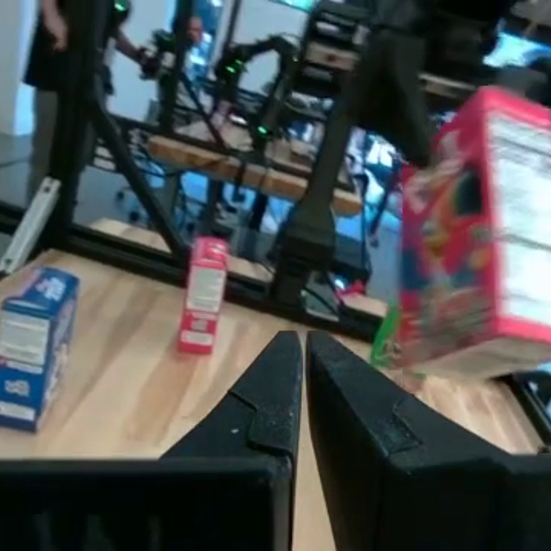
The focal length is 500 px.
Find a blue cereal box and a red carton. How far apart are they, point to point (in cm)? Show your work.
Blue cereal box: at (34, 331), depth ≈ 38.4 cm
Red carton: at (490, 265), depth ≈ 19.5 cm
Offset across the image ≈ 26.9 cm
Depth offset = 38.4 - 19.5 = 18.9 cm
Straight-line distance = √(offset across the image² + depth offset²) = √(26.9² + 18.9²) = 32.9 cm
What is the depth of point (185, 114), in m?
2.038
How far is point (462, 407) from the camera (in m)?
0.659
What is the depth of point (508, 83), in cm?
28.5
